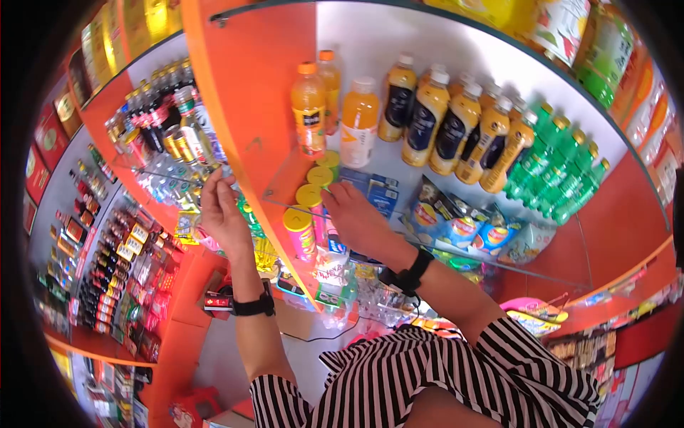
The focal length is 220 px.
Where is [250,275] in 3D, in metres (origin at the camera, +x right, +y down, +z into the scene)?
(-0.152, 0.079, 0.275)

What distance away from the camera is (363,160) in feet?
1.393

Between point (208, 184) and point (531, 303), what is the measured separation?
2.799 feet

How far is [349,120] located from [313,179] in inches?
9.50

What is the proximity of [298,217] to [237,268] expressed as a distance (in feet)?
0.829

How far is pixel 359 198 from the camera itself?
0.365m

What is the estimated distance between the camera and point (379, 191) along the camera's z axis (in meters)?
0.653

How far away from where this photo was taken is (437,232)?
0.642 m

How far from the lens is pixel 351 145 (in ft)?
1.293

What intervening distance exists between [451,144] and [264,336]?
46.9cm

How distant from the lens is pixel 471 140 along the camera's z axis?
15.04 inches

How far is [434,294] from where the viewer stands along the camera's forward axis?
0.292m

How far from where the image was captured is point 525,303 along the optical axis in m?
0.511

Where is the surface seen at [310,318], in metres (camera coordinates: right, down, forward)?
(-0.407, 0.855, 1.711)

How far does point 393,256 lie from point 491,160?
306mm

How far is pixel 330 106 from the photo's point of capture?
0.440m

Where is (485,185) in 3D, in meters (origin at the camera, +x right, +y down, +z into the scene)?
(0.296, -0.079, 0.444)

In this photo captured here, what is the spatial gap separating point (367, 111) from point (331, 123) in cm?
14.7
